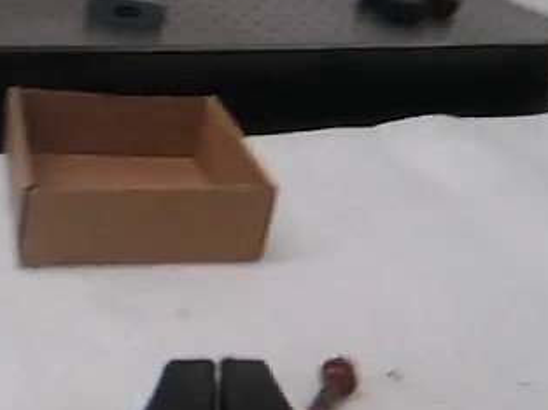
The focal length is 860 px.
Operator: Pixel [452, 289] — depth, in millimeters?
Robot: 544
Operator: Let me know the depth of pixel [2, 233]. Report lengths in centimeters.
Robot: 49.6
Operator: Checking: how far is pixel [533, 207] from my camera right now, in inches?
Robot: 26.8
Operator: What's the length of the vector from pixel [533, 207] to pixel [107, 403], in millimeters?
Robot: 410
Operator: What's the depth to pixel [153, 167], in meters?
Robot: 0.604
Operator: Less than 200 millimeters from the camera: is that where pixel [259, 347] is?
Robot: no
